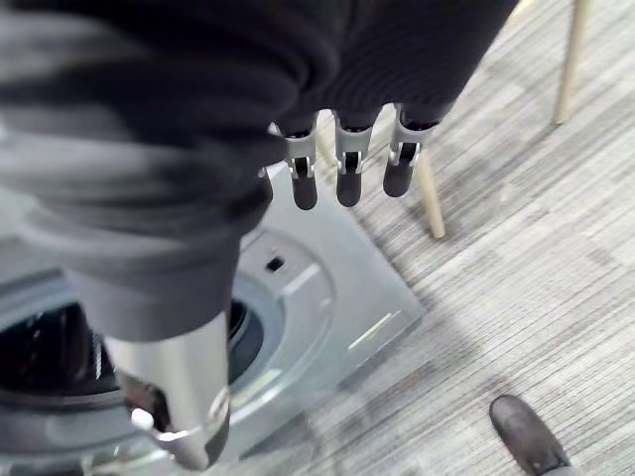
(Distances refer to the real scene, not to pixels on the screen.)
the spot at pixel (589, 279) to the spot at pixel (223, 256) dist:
64.2 centimeters
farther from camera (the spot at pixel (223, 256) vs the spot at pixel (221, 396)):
the spot at pixel (221, 396)
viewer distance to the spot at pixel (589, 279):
49.7 centimeters
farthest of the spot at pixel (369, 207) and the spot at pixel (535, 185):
the spot at pixel (369, 207)
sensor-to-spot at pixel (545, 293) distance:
51.6 centimeters
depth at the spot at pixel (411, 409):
53.7 centimeters
